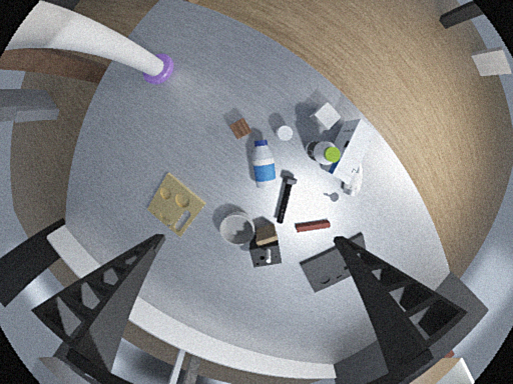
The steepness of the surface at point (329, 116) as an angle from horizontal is 0°.
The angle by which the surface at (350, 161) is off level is 0°.
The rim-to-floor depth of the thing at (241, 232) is 0.036 m.
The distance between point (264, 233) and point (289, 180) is 0.146 m.
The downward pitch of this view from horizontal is 73°.
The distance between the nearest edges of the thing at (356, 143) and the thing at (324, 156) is 0.011 m.
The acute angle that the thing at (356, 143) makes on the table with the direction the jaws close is 65°.
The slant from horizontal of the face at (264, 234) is 89°.
